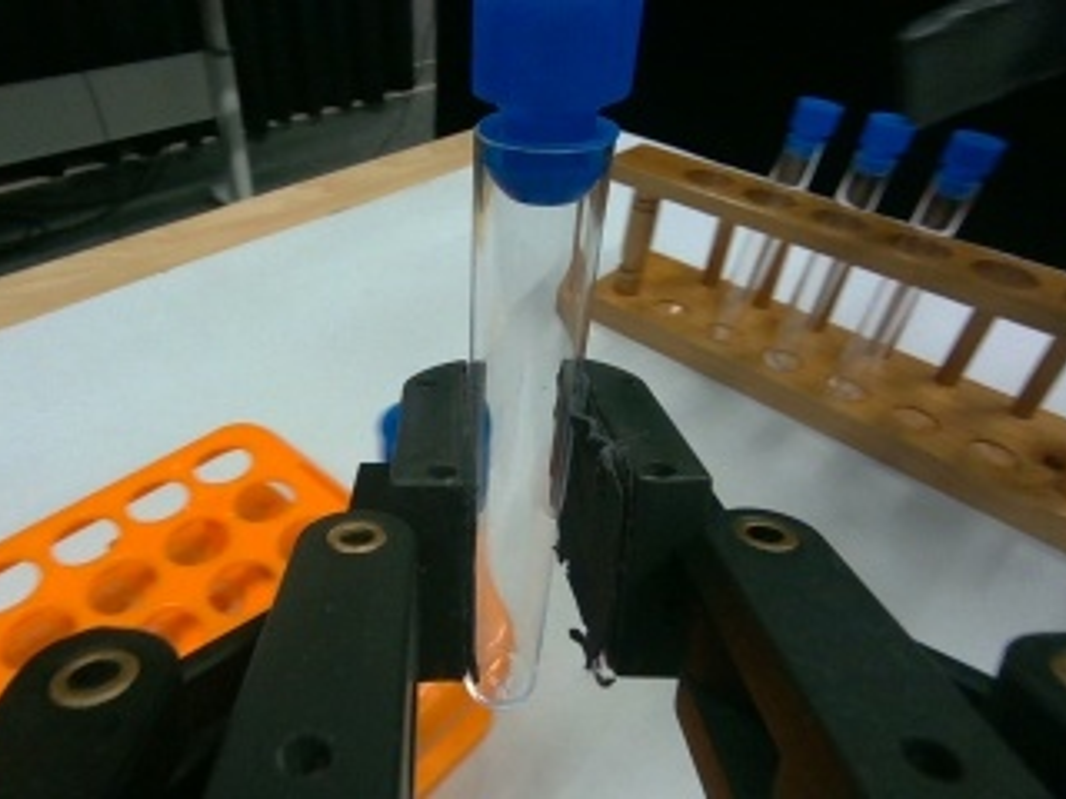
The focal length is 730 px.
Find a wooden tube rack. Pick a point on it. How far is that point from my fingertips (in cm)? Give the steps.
Where the fingertips would meet: pixel (511, 448), depth ≈ 11.4 cm
Wooden tube rack: pixel (1044, 474), depth ≈ 28.2 cm
Ahead = object depth - fingertip depth = 28.2 - 11.4 = 16.8 cm
Right of the fingertips ≈ 22.4 cm
Down from the fingertips ≈ 2.2 cm
Straight-line distance = √(ahead² + right² + down²) = √(16.8² + 22.4² + 2.2²) = 28.1 cm
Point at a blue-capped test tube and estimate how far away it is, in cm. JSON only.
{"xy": [971, 154], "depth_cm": 25.4}
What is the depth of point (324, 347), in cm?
36.0
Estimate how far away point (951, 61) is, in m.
0.182
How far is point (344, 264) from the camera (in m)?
0.426
